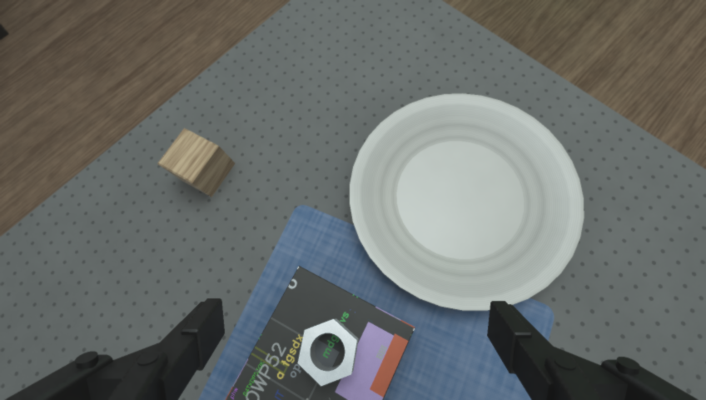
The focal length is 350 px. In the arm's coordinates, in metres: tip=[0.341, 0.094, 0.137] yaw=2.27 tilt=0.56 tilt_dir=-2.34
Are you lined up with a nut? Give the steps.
Nut: at (312, 360)
Going straight down, the gripper lands at: (369, 316)
Offset right in the picture ≈ -0.040 m
Offset up in the picture ≈ -0.029 m
Picture right, in the arm's axes = (cos(yaw), sin(yaw)) = (cos(2.27), sin(2.27)) = (-0.644, 0.765)
Picture up, in the arm's axes = (-sin(yaw), cos(yaw)) = (-0.765, -0.644)
Move = offset right × picture right + offset up × picture up = -0.040 × (-0.644, 0.765) + (-0.029) × (-0.765, -0.644) = (0.048, -0.012) m
Goal = tip + move = (0.341, 0.094) + (0.048, -0.012) = (0.389, 0.082) m
Length of the move = √(0.048² + (-0.012)²) = 0.049 m
Lined up (within 0.02 m)? 0.049 ≥ 0.02, so no
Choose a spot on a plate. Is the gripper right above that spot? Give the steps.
Plate: at (466, 202)
Going straight down, the gripper lands at: (369, 316)
Offset right in the picture ≈ 0.089 m
Offset up in the picture ≈ 0.101 m
Picture right, in the arm's axes = (cos(yaw), sin(yaw)) = (cos(2.27), sin(2.27)) = (-0.644, 0.765)
Picture up, in the arm's axes = (-sin(yaw), cos(yaw)) = (-0.765, -0.644)
Move = offset right × picture right + offset up × picture up = 0.089 × (-0.644, 0.765) + 0.101 × (-0.765, -0.644) = (-0.135, 0.003) m
Goal = tip + move = (0.341, 0.094) + (-0.135, 0.003) = (0.206, 0.097) m
Length of the move = √((-0.135)² + 0.003²) = 0.135 m
Lined up (within 0.02 m)? 0.135 ≥ 0.02, so no
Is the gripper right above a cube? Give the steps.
Cube: at (197, 162)
Going straight down, the gripper lands at: (369, 316)
Offset right in the picture ≈ -0.153 m
Offset up in the picture ≈ 0.132 m
Picture right, in the arm's axes = (cos(yaw), sin(yaw)) = (cos(2.27), sin(2.27)) = (-0.644, 0.765)
Picture up, in the arm's axes = (-sin(yaw), cos(yaw)) = (-0.765, -0.644)
Move = offset right × picture right + offset up × picture up = -0.153 × (-0.644, 0.765) + 0.132 × (-0.765, -0.644) = (-0.002, -0.202) m
Goal = tip + move = (0.341, 0.094) + (-0.002, -0.202) = (0.339, -0.108) m
Length of the move = √((-0.002)² + (-0.202)²) = 0.202 m
Lined up (within 0.02 m)? 0.202 ≥ 0.02, so no
